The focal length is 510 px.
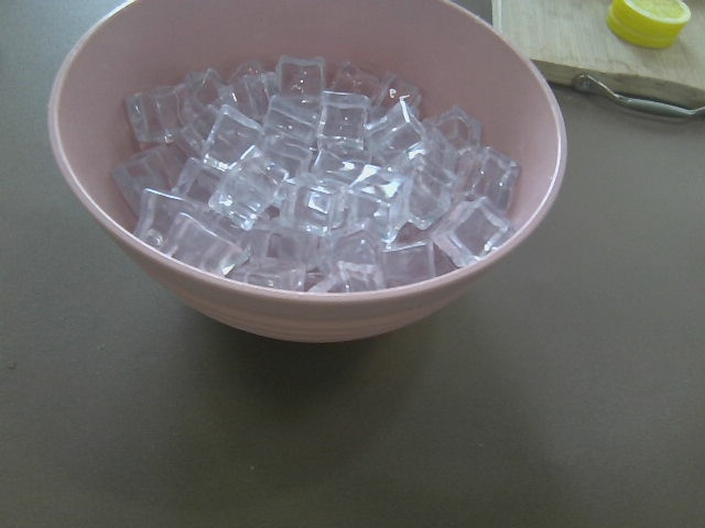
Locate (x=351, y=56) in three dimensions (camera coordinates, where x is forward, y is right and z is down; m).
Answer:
(0.286, -0.001, -0.117)

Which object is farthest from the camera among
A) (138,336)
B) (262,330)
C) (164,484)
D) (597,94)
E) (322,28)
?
(597,94)

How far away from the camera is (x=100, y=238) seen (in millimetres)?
271

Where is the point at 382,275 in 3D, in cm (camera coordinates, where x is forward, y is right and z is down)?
(20.2, 1.2, 0.3)

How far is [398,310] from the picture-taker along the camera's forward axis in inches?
6.74

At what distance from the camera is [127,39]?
228 millimetres

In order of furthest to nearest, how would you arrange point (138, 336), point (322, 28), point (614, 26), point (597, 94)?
point (614, 26)
point (597, 94)
point (322, 28)
point (138, 336)

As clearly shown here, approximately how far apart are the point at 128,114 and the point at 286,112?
2.96 inches

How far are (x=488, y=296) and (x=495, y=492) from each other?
0.345ft

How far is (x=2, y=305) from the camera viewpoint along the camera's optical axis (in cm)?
24.3

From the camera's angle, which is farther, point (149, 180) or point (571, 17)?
point (571, 17)

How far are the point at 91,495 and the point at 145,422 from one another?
3.4 centimetres

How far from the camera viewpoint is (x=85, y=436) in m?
0.22

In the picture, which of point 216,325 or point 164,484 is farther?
point 216,325

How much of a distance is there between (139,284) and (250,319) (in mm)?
115

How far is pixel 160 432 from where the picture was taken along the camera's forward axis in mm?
223

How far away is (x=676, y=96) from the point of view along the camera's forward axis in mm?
412

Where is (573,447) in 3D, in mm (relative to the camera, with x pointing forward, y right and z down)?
(252, 108, 89)

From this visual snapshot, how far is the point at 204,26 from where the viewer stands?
25.9 centimetres

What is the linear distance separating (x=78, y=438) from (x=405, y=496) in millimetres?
143

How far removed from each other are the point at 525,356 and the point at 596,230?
0.12m

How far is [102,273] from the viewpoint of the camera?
261 mm

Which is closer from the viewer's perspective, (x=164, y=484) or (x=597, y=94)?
(x=164, y=484)
